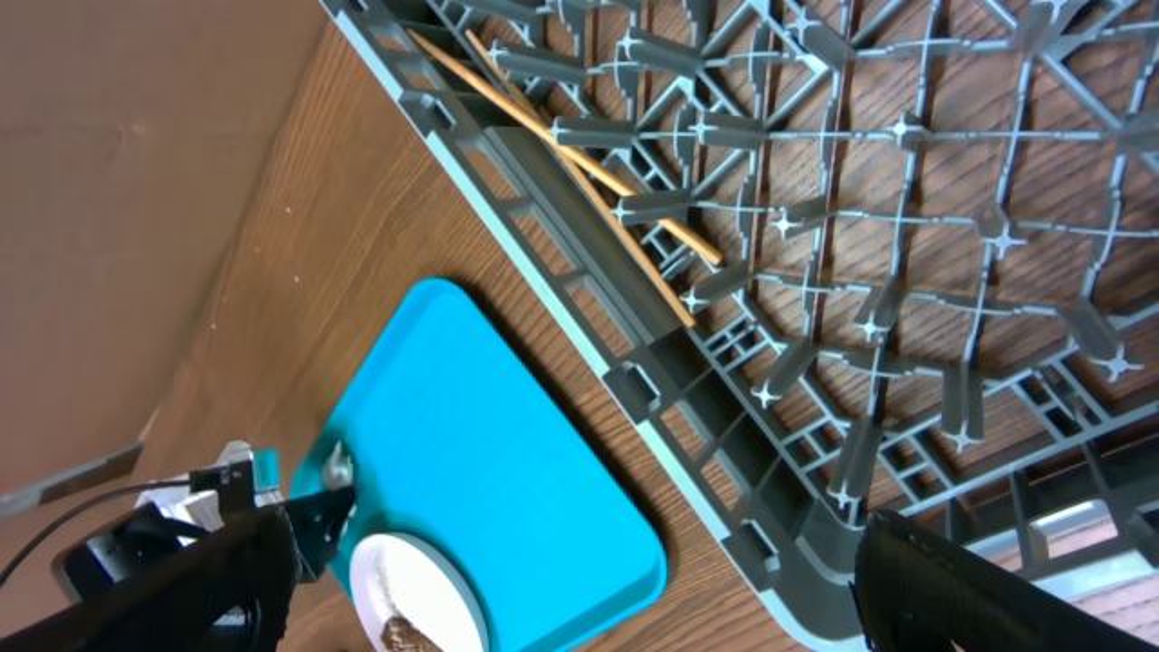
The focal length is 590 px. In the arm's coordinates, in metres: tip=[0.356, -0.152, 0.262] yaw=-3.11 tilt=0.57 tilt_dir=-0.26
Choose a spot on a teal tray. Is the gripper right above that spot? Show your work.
Teal tray: pixel (480, 473)
Spot straight below the gripper: (838, 272)
Error right in the image ≈ -0.265 m
Error up in the image ≈ -0.205 m
Image right, in the arm's axes = (cos(yaw), sin(yaw)) = (cos(-3.11), sin(-3.11)) = (-1.000, -0.032)
Image up, in the arm's axes = (-sin(yaw), cos(yaw)) = (0.032, -1.000)
Move = error right × image right + error up × image up = -0.265 × (-1.000, -0.032) + (-0.205) × (0.032, -1.000) = (0.258, 0.213) m
Goal = tip + move = (0.356, -0.152) + (0.258, 0.213) = (0.614, 0.061) m
Distance to move = √(0.258² + 0.213²) = 0.335 m
Lined up (within 0.02 m)? 0.335 ≥ 0.02, so no
